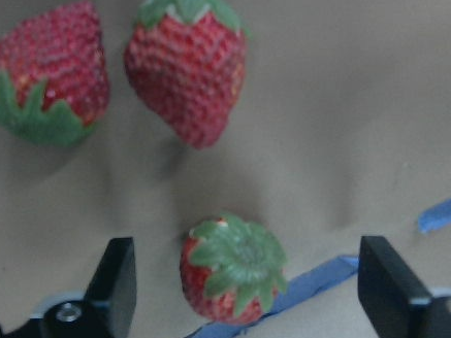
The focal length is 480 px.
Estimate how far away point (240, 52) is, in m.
0.120
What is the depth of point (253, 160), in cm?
15.1
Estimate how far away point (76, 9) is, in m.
0.126
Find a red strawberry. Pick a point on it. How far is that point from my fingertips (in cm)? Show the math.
Where the fingertips would meet: pixel (246, 262), depth ≈ 15.9 cm
Red strawberry: pixel (231, 260), depth ≈ 13.4 cm
Forward = object depth - fingertip depth = 13.4 - 15.9 = -2.5 cm
Right of the fingertips ≈ -0.6 cm
Down from the fingertips ≈ -0.7 cm
Straight-line distance = sqrt(forward^2 + right^2 + down^2) = sqrt((-2.5)^2 + (-0.6)^2 + (-0.7)^2) = 2.7 cm
